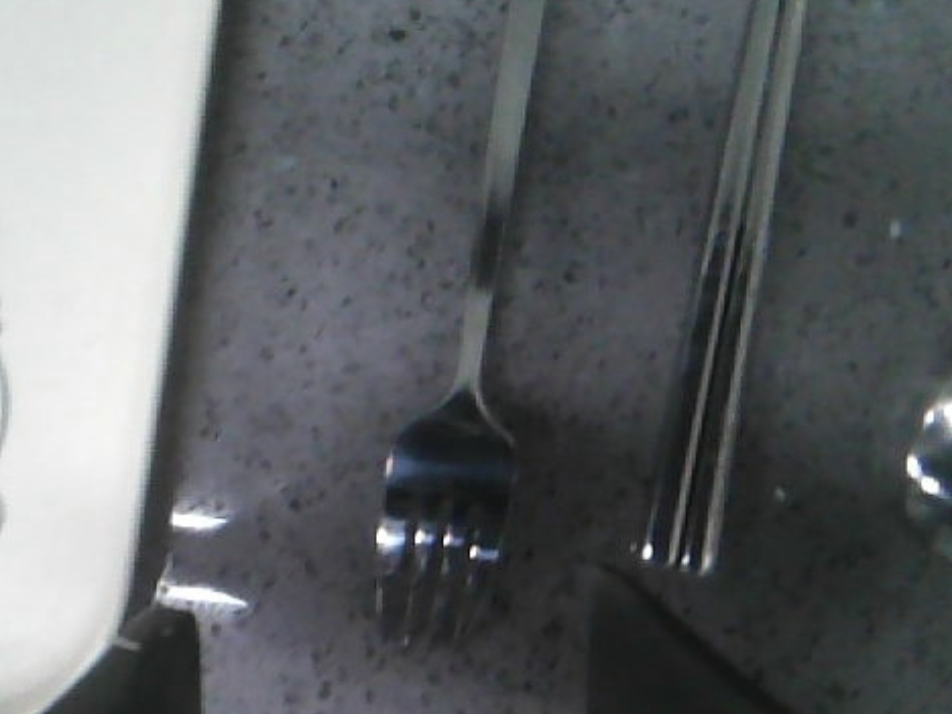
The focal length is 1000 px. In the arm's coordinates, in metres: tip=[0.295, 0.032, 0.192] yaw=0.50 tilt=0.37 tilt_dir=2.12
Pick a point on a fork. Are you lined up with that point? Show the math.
Fork: at (450, 470)
Where the gripper would land: (413, 569)
Error right in the image: about 0.007 m
Error up in the image: about 0.020 m
Image right, in the arm's axes = (cos(yaw), sin(yaw)) = (cos(0.50), sin(0.50)) = (0.878, 0.479)
Image up, in the arm's axes = (-sin(yaw), cos(yaw)) = (-0.479, 0.878)
Move = error right * image right + error up * image up = 0.007 * (0.878, 0.479) + 0.020 * (-0.479, 0.878) = (-0.003, 0.021) m
New position = tip + move = (0.295, 0.032) + (-0.003, 0.021) = (0.292, 0.053) m
Length of the move = sqrt((-0.003)^2 + 0.021^2) = 0.021 m
Lined up (within 0.02 m)? 0.021 >= 0.02, so no
